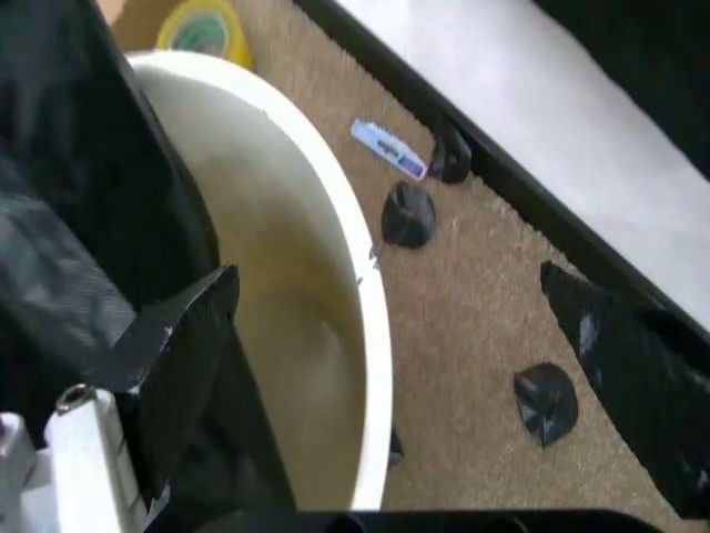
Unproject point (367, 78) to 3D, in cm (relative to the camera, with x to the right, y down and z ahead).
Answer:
(2.2, -19.4, 49.1)

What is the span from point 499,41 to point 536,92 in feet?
0.153

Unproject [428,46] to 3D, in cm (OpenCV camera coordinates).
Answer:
(8.1, -17.6, 37.9)

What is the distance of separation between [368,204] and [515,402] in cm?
24.2

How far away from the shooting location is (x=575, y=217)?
0.368 metres

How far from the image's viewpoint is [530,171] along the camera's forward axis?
14.86 inches

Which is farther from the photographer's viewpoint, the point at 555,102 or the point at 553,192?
the point at 553,192

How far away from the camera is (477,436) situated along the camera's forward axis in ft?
1.280

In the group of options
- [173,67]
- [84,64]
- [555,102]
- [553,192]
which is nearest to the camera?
[84,64]

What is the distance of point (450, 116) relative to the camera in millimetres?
421

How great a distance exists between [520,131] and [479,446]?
0.819 ft

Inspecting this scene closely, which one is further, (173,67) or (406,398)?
(406,398)

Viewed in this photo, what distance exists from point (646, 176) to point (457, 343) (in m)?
0.209

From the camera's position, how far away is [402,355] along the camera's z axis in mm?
419

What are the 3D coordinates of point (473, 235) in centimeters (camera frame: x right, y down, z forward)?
(14.6, -2.9, 43.5)

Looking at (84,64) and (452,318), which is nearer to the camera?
(84,64)

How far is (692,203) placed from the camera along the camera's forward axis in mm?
271

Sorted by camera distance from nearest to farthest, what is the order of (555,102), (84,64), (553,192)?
1. (84,64)
2. (555,102)
3. (553,192)

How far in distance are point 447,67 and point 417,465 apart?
0.321 meters

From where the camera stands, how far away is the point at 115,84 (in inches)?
5.72

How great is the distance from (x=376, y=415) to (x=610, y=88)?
0.266m

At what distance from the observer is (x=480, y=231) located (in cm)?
43.5

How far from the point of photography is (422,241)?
441 millimetres
